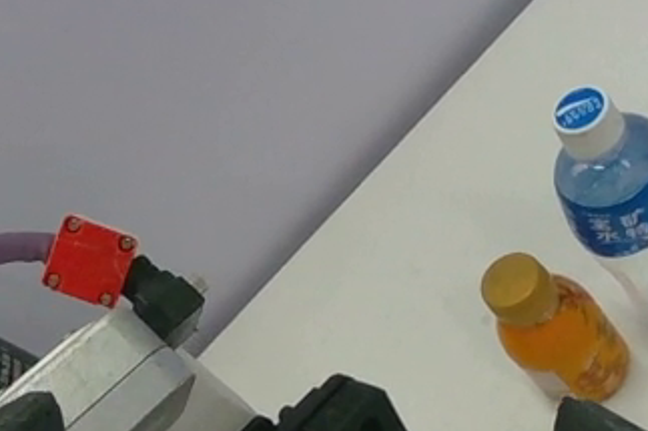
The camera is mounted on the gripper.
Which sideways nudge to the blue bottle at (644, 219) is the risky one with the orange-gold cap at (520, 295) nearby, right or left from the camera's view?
left
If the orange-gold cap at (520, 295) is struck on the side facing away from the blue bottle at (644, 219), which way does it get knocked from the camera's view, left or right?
right
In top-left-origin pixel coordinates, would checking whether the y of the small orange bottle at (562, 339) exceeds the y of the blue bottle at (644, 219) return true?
yes
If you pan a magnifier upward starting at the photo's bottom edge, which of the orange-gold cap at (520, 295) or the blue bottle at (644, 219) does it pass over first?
the orange-gold cap
